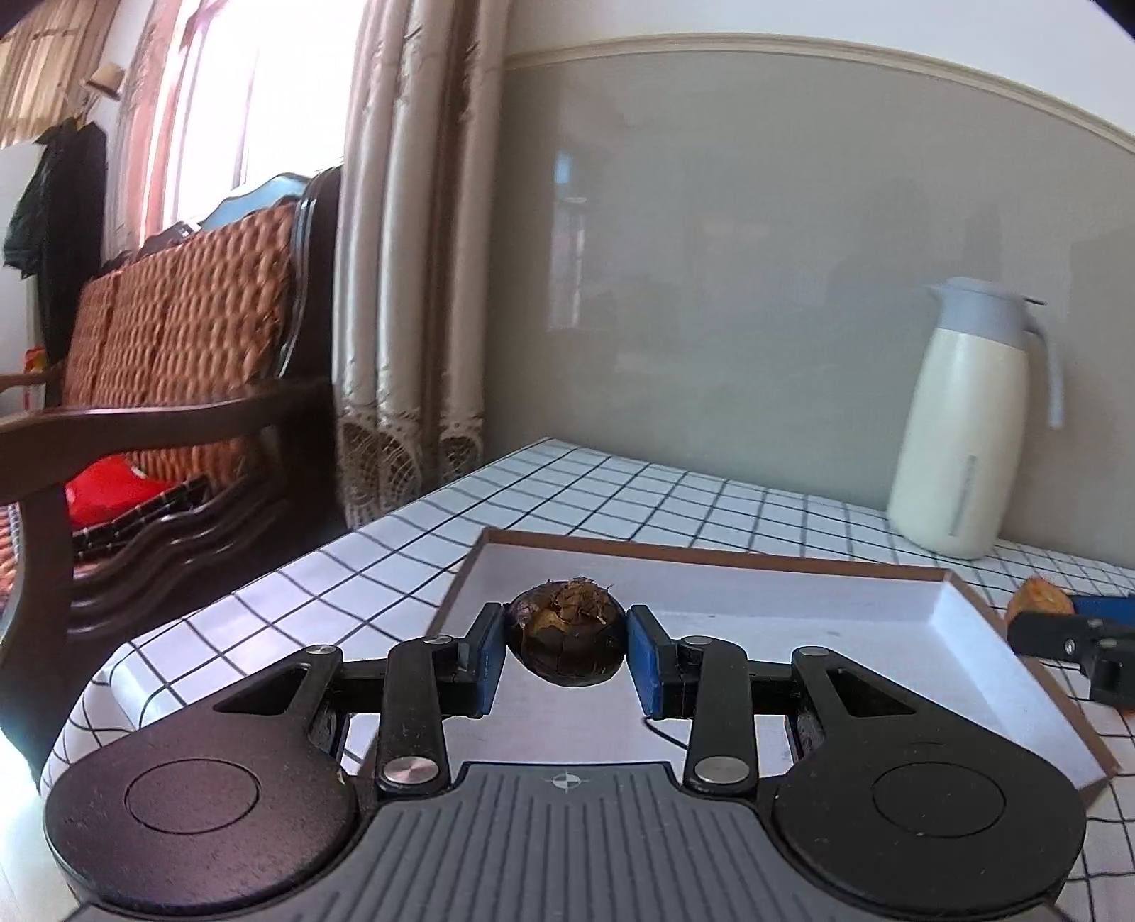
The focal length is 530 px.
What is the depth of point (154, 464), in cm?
80.2
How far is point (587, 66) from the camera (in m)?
0.535
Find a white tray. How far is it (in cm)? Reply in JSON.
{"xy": [916, 625], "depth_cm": 31.0}
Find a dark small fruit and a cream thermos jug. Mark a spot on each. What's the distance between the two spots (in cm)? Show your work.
Dark small fruit: at (565, 632), depth ≈ 13.9 cm
Cream thermos jug: at (959, 456), depth ≈ 39.4 cm
Gap across the image ≈ 37.2 cm
Depth gap = 39.4 - 13.9 = 25.5 cm
Straight-line distance = √(gap across the image² + depth gap²) = √(37.2² + 25.5²) = 45.1 cm
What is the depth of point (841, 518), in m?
0.504
